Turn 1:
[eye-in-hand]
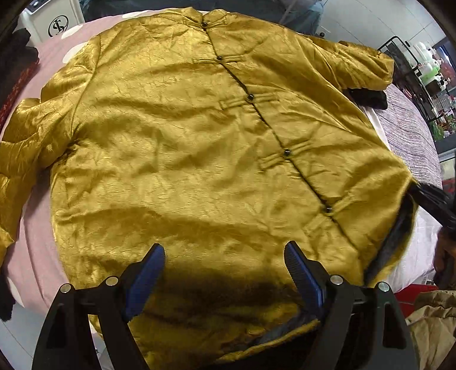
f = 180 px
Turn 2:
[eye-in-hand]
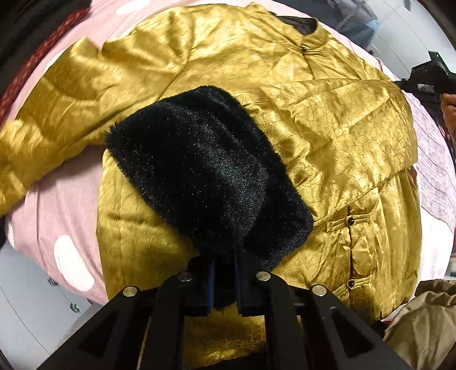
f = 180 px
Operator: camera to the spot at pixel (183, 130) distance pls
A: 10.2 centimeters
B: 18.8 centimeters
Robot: A
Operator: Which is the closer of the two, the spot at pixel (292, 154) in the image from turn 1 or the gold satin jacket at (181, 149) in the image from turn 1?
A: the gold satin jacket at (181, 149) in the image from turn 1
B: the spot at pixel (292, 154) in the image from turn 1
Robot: A
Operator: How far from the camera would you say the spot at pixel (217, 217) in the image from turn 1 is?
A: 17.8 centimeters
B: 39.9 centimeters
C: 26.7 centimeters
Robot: A
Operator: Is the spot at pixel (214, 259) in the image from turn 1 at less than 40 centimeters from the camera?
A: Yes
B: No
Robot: A
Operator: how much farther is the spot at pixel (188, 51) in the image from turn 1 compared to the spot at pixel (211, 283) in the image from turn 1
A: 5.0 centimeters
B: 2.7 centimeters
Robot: A
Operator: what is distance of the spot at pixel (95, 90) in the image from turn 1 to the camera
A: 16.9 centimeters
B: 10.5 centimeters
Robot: A
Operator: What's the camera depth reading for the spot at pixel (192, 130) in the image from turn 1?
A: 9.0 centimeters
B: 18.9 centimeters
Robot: B
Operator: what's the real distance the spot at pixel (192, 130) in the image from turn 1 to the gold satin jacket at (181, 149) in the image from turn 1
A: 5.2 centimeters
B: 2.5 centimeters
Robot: B
